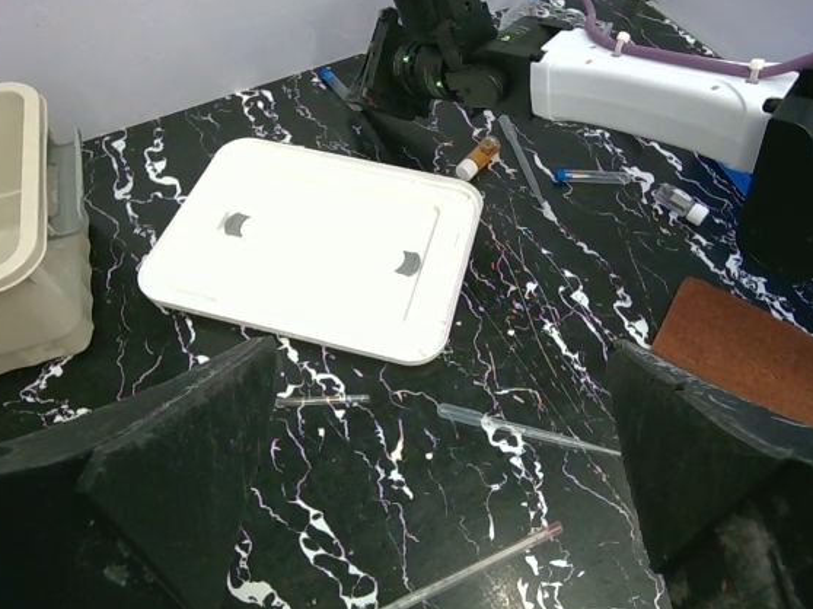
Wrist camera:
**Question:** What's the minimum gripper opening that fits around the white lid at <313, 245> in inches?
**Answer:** around 11.6 inches

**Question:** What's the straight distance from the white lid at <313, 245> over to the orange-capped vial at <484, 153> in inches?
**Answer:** around 8.6 inches

